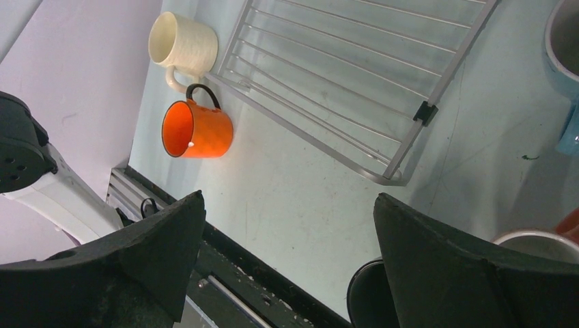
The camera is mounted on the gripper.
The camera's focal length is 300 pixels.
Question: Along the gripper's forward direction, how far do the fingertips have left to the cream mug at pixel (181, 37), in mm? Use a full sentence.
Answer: Only counting the approach direction, the cream mug at pixel (181, 37) is forward of the fingertip plane by 387 mm.

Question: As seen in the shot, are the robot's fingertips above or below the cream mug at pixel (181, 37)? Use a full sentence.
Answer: The robot's fingertips appear below the cream mug at pixel (181, 37) in the shot.

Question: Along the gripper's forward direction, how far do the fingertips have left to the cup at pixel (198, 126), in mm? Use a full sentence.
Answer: Only counting the approach direction, the cup at pixel (198, 126) is forward of the fingertip plane by 244 mm.

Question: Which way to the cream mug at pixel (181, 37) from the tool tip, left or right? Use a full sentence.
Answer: From the hand's current position, the cream mug at pixel (181, 37) is to the left.

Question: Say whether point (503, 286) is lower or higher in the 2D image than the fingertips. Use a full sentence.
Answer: In the 2D image, point (503, 286) appears lower than the fingertips.

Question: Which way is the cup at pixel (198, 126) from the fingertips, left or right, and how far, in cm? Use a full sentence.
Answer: In the left-right direction, the cup at pixel (198, 126) is displaced from the claw by 14.0 cm left.

